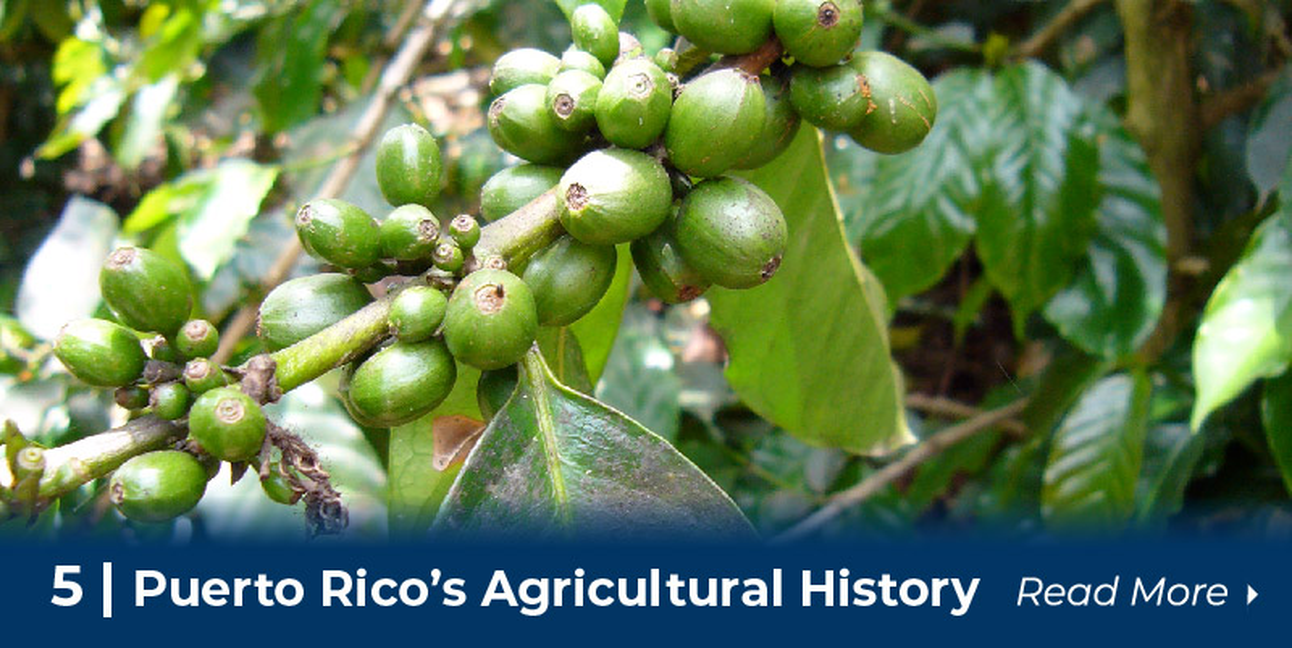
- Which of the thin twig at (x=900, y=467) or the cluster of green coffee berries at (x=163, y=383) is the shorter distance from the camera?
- The cluster of green coffee berries.
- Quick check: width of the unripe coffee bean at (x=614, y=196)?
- 11 mm.
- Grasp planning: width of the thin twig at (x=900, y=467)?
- 4 mm.
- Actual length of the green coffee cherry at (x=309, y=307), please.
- 14 mm.
